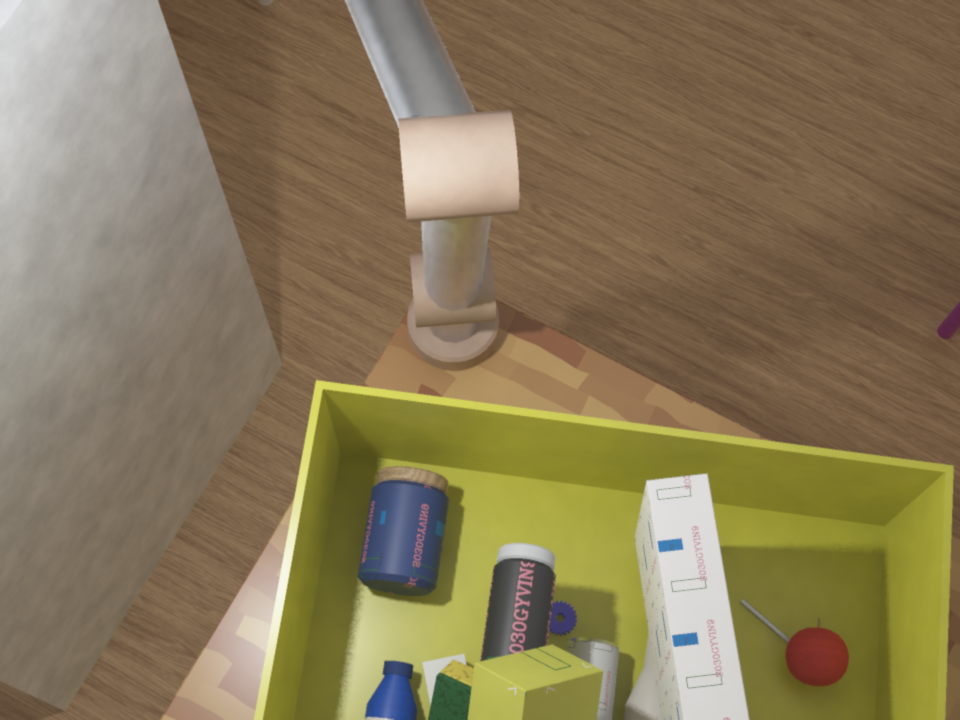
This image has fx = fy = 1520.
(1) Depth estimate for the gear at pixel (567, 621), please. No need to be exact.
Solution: 156 cm
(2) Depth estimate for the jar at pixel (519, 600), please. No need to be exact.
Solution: 142 cm
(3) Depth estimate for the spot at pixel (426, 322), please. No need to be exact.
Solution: 155 cm
